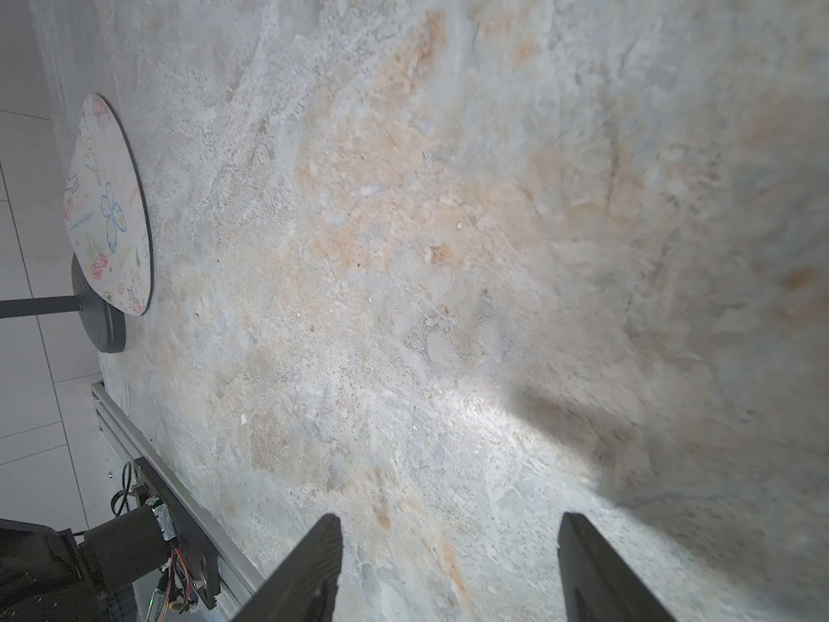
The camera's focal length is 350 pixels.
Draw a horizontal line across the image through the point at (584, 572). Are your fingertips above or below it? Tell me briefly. The fingertips appear above the point at (584, 572) in the image.
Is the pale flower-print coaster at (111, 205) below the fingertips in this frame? No.
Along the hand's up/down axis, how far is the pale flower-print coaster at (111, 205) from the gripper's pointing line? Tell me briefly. Looks like 1.4 inches up.
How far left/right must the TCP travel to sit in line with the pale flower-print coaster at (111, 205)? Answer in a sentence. I'd say 12.9 inches to the left.
